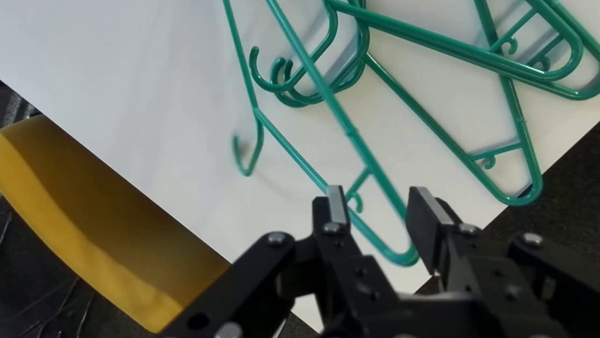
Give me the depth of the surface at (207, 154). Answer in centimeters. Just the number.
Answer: 50.0
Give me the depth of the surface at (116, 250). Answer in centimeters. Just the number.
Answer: 65.7
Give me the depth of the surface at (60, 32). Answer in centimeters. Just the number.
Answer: 51.8
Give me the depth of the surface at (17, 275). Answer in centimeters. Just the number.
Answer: 208.0
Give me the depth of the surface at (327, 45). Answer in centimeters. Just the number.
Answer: 39.2
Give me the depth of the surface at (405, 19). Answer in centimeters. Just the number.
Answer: 36.8
